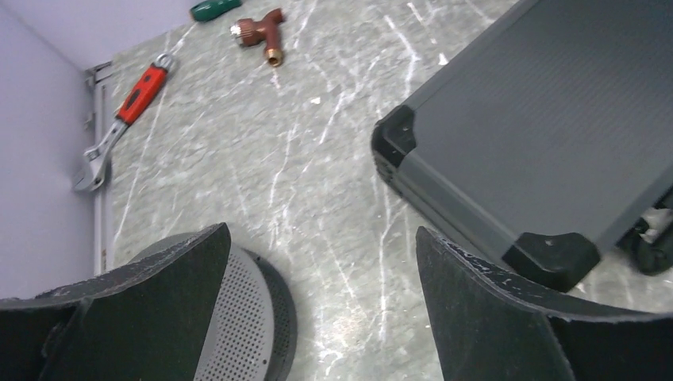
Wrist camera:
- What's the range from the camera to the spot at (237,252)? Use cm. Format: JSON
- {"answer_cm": 34.2}
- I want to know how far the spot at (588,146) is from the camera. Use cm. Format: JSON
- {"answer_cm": 27.4}
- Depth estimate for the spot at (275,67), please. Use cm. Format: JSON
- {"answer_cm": 51.6}
